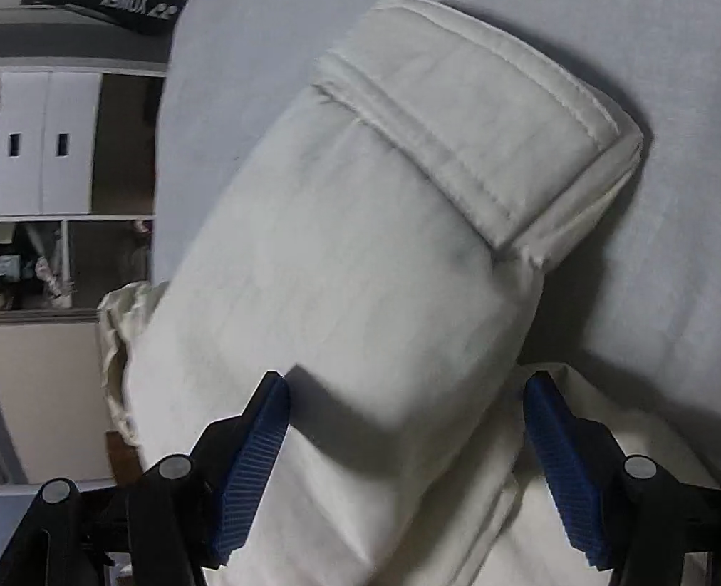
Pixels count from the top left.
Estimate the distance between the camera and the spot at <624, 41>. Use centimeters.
It's roughly 9.6 cm from the lens.

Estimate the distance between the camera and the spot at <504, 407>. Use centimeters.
It's roughly 11.8 cm from the lens.

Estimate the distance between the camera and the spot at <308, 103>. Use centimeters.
It's roughly 14.0 cm from the lens.

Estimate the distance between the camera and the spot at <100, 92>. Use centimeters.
It's roughly 115.7 cm from the lens.

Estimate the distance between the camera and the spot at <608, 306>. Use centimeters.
It's roughly 11.1 cm from the lens.

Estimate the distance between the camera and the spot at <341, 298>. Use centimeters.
It's roughly 11.7 cm from the lens.

